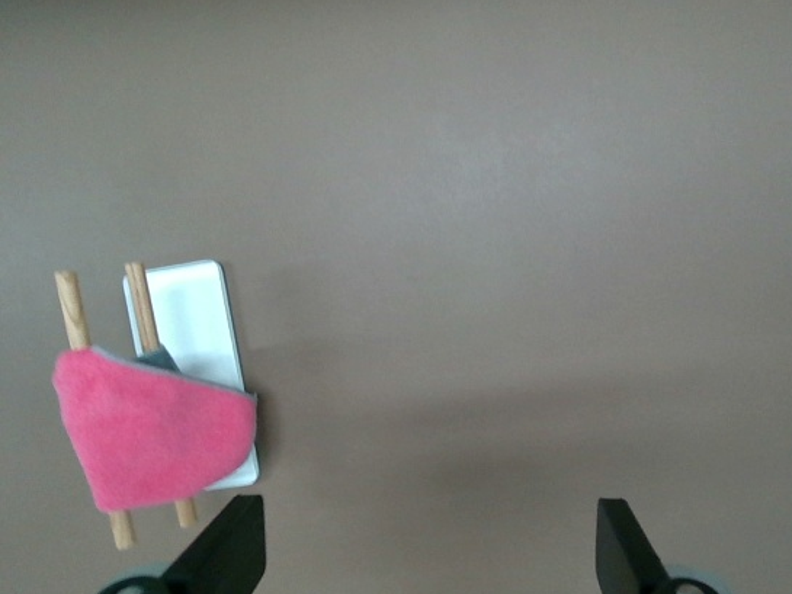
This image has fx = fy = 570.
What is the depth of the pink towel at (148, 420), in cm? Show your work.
Physical span ~ 12.2 cm
Opposite edges: (122, 509), (164, 370)
Span in pixels = sqrt((164 - 122)**2 + (509 - 370)**2) = 145 px
Distance from the camera = focal length * physical span / span in pixels = 570 * 12.2 / 145 = 48.0 cm
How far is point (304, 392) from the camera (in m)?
0.585
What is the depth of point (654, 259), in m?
0.549
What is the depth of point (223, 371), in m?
0.588
